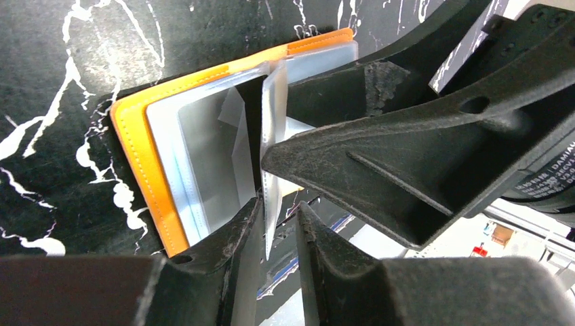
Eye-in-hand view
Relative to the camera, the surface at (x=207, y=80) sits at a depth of 13.6 centimeters.
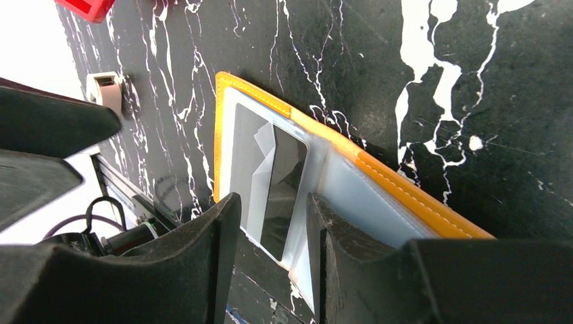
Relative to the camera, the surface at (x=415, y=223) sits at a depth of 9.9 centimeters.
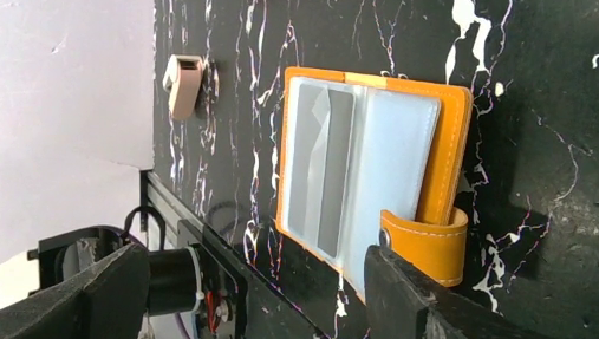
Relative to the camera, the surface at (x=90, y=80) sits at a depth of 69.1 centimeters.
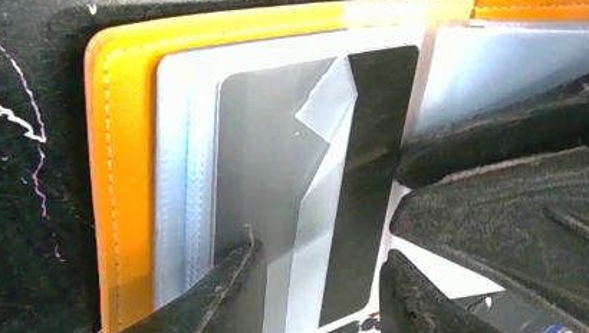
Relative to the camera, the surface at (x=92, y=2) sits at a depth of 11.3 centimeters.
